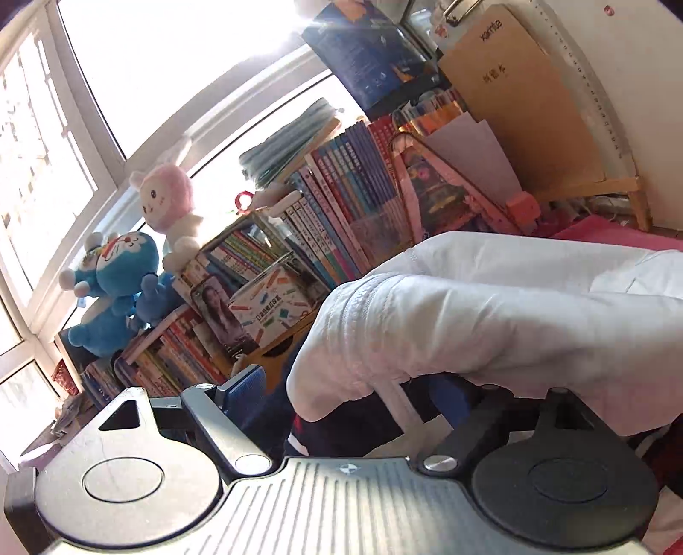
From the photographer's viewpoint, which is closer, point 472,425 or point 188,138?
point 472,425

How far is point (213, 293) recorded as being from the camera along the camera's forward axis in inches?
23.56

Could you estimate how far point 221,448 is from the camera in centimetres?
6.1

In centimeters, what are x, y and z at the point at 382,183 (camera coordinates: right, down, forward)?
(5.8, -19.7, 54.8)

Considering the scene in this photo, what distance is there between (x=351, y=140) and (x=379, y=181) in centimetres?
8.9

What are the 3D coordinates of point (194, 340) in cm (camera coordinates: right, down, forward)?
(-30.0, 8.7, 57.9)

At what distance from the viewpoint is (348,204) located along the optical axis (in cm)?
55.4

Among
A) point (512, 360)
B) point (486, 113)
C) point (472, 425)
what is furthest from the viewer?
point (486, 113)

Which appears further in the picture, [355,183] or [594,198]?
[355,183]

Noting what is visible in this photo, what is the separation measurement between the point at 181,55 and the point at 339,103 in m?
0.465

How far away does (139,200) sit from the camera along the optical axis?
2.133 feet

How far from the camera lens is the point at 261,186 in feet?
1.927

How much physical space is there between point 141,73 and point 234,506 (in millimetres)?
983

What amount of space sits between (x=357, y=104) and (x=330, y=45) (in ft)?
0.417

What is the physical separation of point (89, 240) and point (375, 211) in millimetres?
685

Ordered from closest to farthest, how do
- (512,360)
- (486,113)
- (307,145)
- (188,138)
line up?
(512,360), (486,113), (307,145), (188,138)

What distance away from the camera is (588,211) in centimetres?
36.6

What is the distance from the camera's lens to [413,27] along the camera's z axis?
0.532 metres

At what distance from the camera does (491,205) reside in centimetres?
35.7

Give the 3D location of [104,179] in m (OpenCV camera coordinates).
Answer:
(-0.630, -0.298, 0.622)

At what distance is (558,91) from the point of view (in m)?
0.276

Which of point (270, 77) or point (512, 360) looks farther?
point (270, 77)

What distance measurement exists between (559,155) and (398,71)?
290 mm
